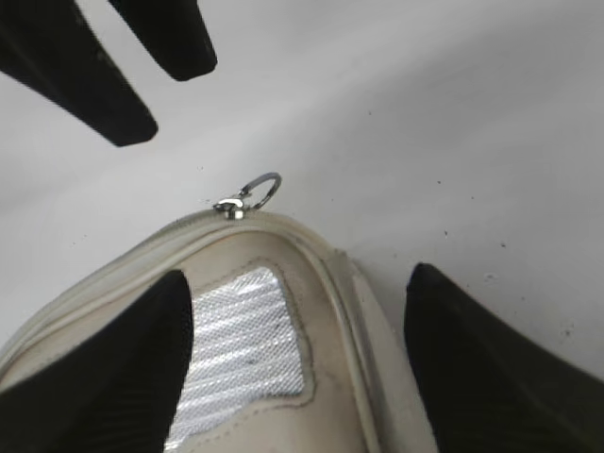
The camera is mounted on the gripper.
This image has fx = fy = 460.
Q1. I need to know if the spot at (132, 195) is closer than 60 cm to the camera. (yes/no)
A1. yes

Q2. Along the viewing direction, how far away is the spot at (419, 115), in centimeters?
A2. 27.9

Q3. Give me the depth of the spot at (144, 60). Use centimeters.
A3. 33.3

Q4. Report the depth value at the spot at (54, 260). Use centimeters.
A4. 31.5

Q5. what is distance of the spot at (32, 160) to the camera
Use centimeters.
A5. 33.6

Q6. Along the viewing direction, how far away is the spot at (97, 415), in centimeters?
A6. 6.8

Q7. depth of the spot at (471, 362)
Use centimeters.
A7. 8.2

Q8. The spot at (97, 415) to the spot at (144, 60), how far, in centimeters?
A8. 30.9

